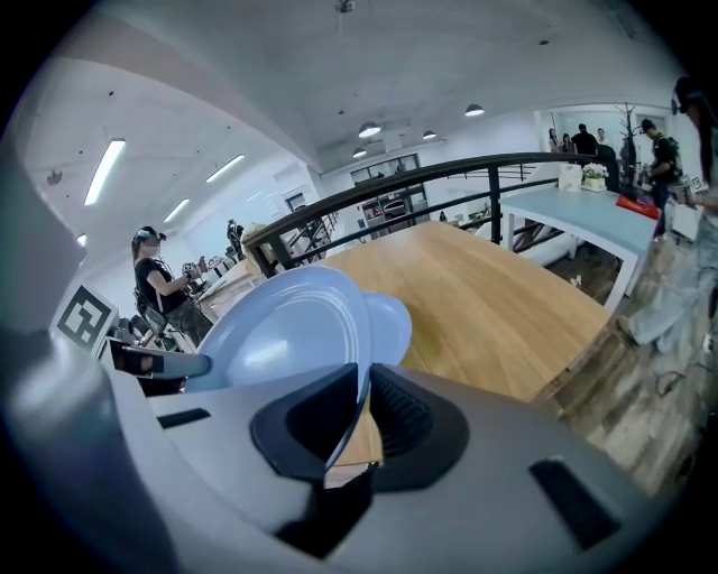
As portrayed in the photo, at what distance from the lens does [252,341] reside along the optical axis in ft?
0.592

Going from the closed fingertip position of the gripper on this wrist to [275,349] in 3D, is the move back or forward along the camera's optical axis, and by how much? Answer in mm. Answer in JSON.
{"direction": "forward", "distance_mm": 60}

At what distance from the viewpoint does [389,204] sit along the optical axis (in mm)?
6530

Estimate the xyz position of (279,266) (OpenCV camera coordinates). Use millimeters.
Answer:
(-580, -123, 1076)

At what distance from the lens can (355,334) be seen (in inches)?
5.53

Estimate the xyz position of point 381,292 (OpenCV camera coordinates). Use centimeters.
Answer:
(4.5, 2.1, 44.0)

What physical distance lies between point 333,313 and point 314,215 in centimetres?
79.1

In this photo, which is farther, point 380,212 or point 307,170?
point 380,212

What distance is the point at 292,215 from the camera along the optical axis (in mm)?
798

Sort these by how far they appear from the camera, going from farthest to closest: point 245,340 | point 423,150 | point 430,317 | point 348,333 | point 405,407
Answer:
1. point 423,150
2. point 430,317
3. point 245,340
4. point 348,333
5. point 405,407

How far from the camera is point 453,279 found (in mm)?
381

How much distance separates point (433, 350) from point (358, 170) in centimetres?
710.9

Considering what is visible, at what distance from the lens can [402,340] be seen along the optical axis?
0.872 ft

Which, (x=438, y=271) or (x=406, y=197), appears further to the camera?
(x=406, y=197)

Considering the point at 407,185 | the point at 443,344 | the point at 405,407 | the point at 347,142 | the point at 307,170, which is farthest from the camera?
the point at 347,142

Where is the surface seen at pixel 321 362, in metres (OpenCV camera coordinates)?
(-0.040, 0.073, 0.145)

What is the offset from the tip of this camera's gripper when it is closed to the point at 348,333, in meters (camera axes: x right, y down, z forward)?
(-0.008, -0.009, 0.039)

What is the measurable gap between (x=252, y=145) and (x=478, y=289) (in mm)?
5674

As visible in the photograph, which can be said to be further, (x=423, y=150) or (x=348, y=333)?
(x=423, y=150)

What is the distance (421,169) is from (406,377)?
95.4 cm

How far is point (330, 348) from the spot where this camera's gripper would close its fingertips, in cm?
5.0

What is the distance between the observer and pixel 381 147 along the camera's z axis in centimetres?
520.3

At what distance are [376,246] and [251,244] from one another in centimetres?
70.1

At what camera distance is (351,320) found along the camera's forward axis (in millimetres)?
146

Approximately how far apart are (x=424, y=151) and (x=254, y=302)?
7.865 m

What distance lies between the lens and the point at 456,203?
871 mm

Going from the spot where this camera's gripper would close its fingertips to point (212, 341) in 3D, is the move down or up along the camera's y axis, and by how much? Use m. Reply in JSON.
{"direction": "down", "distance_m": 0.022}
